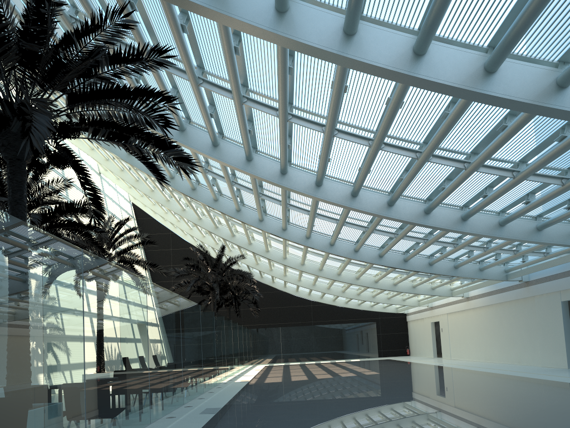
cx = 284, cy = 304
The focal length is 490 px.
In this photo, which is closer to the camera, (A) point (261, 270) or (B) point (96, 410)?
(B) point (96, 410)

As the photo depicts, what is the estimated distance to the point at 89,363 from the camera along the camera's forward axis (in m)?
6.20

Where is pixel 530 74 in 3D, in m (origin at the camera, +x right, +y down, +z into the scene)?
(3.22, -3.01, 6.35)

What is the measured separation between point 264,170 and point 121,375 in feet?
23.3

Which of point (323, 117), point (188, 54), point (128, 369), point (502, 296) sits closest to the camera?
point (128, 369)

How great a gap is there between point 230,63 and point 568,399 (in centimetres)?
874

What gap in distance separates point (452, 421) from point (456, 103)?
4910 millimetres

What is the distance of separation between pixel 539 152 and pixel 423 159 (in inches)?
81.8

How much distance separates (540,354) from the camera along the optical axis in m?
17.8

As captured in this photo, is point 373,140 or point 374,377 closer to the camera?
point 373,140

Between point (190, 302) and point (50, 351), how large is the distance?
799 centimetres

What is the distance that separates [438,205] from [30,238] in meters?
10.2

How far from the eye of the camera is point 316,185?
12461mm

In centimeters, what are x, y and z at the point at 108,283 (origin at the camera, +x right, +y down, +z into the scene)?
(-256, -30, 703)

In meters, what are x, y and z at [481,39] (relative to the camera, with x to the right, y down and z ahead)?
(2.56, -3.45, 6.34)

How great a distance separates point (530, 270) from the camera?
653 inches

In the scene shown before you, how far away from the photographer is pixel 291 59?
26.2 ft

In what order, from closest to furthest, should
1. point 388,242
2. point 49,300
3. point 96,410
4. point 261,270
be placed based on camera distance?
point 49,300 → point 96,410 → point 388,242 → point 261,270

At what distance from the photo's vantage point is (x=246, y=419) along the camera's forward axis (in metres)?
9.06

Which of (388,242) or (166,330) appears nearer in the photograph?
(166,330)

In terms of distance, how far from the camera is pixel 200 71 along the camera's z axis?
9629mm

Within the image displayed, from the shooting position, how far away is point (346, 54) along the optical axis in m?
6.38

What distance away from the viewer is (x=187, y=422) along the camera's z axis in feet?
29.5
